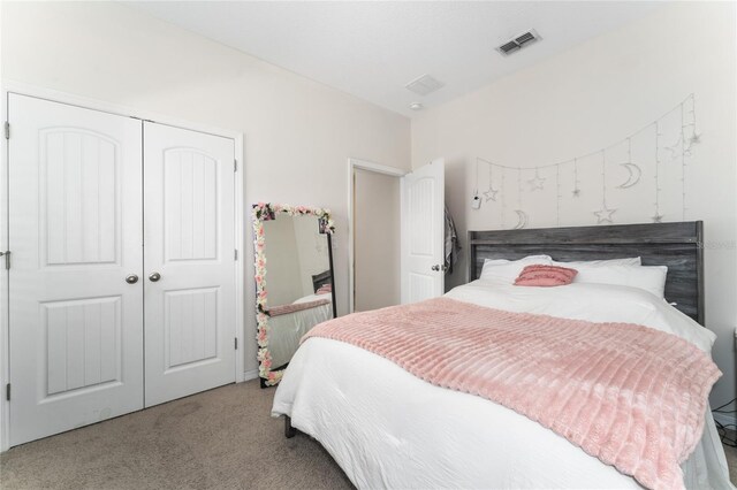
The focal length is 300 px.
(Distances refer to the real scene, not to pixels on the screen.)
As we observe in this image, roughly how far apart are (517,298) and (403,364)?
4.12ft

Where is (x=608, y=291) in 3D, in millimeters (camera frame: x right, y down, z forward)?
(1383, 269, 1748)

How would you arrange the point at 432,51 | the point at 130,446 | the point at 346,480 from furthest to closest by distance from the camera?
the point at 432,51 > the point at 130,446 > the point at 346,480

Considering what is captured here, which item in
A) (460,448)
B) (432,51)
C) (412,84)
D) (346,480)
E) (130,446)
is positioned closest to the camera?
(460,448)

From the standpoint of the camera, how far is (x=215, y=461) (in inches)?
62.2

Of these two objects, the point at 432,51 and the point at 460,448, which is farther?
the point at 432,51

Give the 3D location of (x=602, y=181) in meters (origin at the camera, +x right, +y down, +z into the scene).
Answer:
(1.83, -0.50, 2.37)

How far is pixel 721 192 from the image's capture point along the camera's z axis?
187 cm

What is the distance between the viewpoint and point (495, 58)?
2.63 meters

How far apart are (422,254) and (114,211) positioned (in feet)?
8.72

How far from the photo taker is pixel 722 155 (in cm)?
187

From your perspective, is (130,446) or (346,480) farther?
(130,446)

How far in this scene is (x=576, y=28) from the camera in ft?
7.47

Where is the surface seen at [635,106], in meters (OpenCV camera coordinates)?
(1.94, -1.01, 2.20)

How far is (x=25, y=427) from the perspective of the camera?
5.71ft

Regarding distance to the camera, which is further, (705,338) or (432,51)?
(432,51)

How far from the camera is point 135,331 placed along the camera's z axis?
2086 mm

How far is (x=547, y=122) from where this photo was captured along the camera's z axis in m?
2.67

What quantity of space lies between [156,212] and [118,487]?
159cm

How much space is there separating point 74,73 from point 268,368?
95.4 inches

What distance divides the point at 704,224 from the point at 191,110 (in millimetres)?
3623

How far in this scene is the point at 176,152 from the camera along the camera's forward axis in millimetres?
2242

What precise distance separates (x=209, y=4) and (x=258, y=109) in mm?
758
